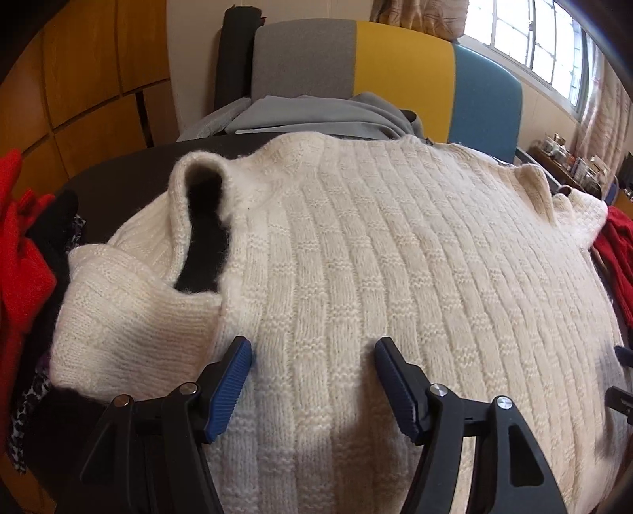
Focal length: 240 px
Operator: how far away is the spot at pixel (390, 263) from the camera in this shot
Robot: 15.4 cm
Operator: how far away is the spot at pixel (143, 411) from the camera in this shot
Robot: 5.9 cm
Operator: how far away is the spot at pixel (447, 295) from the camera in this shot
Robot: 13.6 cm
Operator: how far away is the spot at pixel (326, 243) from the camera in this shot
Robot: 16.7 cm
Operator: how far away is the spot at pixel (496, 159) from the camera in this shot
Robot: 58.9 cm
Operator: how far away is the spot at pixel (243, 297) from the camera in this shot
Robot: 13.2 cm
